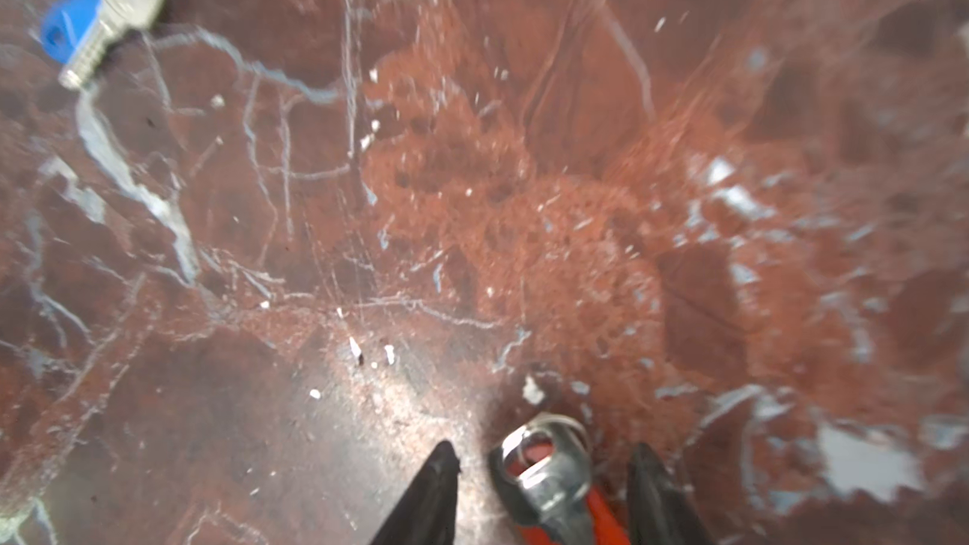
(1) If a gradient fades the image to black at its bottom edge, which of the blue key located at (100, 21) or the red key located at (552, 488) would be dimmed more?
Solution: the red key
(2) If the image were flipped left-to-right, on which side of the red key located at (552, 488) would the blue key located at (100, 21) be, right or left?
Solution: right
(3) To guide a person at the camera from the red key located at (552, 488) to the blue key located at (100, 21), do I say go right or left?
Solution: left
